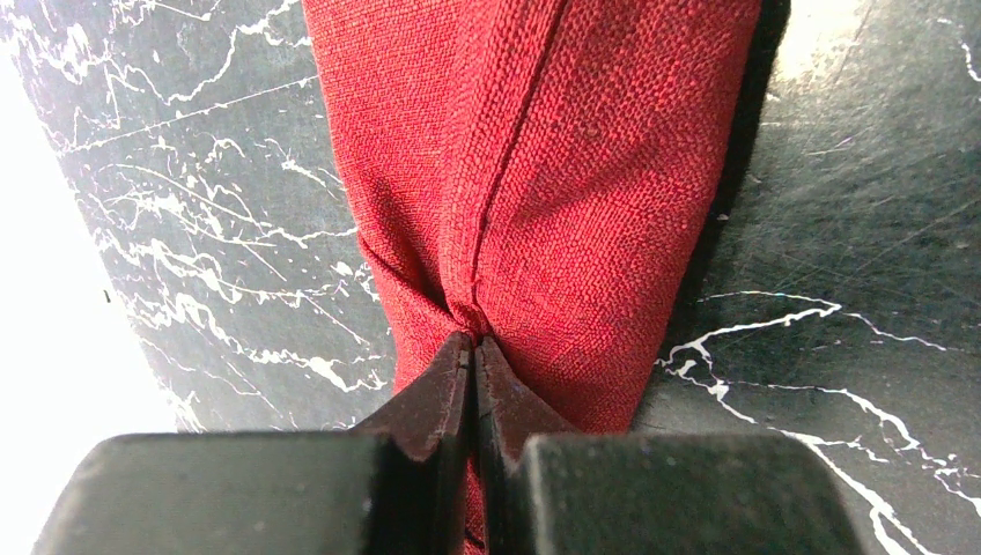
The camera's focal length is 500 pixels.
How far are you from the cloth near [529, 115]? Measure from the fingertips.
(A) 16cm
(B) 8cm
(B) 8cm
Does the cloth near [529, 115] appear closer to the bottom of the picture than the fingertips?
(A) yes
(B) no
(B) no
